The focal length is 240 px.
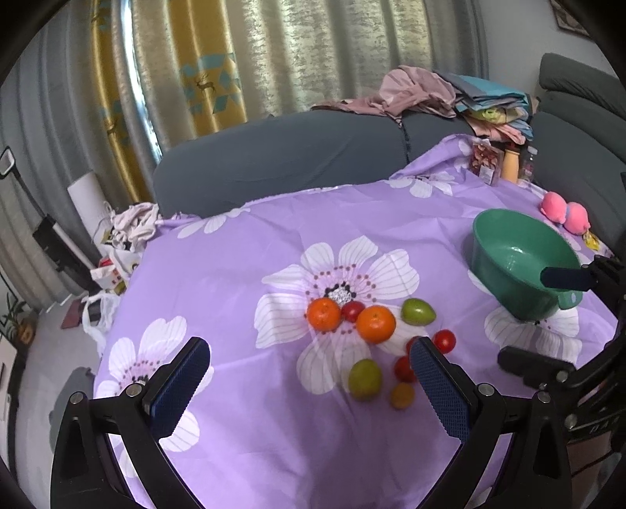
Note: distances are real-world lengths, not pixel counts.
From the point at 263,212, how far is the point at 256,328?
327 millimetres

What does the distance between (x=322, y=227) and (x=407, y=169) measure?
1.224 feet

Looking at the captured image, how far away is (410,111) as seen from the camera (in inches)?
23.08

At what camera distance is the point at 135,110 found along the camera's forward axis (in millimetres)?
629

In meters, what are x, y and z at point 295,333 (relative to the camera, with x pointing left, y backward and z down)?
(0.020, -0.278, 0.077)

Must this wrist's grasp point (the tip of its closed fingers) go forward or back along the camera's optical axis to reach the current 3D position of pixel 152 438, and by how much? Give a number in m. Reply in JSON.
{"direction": "back", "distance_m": 0.089}

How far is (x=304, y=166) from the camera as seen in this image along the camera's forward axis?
60.8 centimetres

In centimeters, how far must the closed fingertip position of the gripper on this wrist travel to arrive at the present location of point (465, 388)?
8.6

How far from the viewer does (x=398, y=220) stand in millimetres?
445

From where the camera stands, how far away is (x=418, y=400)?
0.656 feet

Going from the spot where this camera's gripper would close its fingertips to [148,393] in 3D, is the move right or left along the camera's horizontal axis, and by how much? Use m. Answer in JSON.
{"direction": "left", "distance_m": 0.055}

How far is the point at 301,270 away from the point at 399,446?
0.25m

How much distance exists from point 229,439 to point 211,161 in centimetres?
64.1

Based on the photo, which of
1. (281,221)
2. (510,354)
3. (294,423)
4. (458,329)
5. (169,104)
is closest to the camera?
(510,354)

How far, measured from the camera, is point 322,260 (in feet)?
1.17

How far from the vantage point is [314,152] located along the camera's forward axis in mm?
595

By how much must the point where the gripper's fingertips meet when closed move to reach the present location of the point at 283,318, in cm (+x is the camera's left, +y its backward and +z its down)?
(3.5, -16.0, 2.7)

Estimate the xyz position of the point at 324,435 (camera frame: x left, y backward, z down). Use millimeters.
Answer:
(-11, -179, 149)

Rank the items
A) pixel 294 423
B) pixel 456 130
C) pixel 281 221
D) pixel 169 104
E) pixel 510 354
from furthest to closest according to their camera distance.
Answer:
pixel 169 104
pixel 456 130
pixel 281 221
pixel 294 423
pixel 510 354

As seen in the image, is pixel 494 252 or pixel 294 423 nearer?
pixel 294 423

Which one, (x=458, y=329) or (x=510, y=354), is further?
(x=458, y=329)

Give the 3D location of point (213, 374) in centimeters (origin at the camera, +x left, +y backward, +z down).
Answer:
(12.1, -25.7, 13.0)

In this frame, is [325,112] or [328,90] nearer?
[325,112]

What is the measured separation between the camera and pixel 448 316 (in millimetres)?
263

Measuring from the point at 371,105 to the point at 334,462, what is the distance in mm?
843

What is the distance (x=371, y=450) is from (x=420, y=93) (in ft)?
2.60

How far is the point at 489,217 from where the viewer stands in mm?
316
